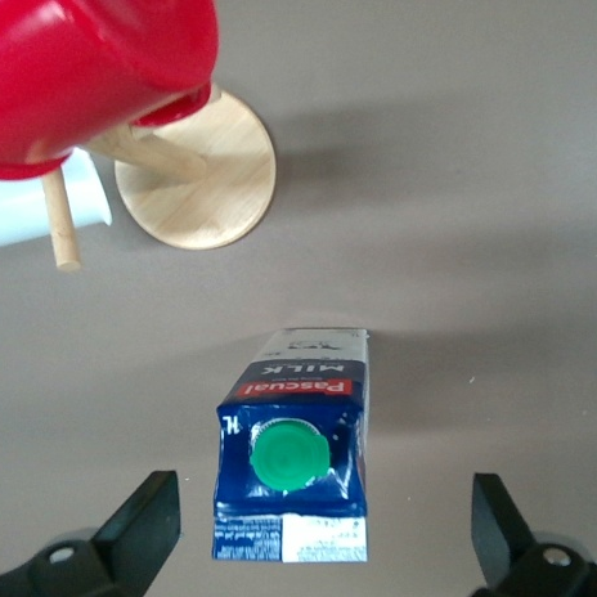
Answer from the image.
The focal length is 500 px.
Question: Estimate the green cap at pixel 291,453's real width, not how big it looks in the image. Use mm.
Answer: My estimate is 35mm.

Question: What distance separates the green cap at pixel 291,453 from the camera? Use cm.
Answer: 22.4cm or so.

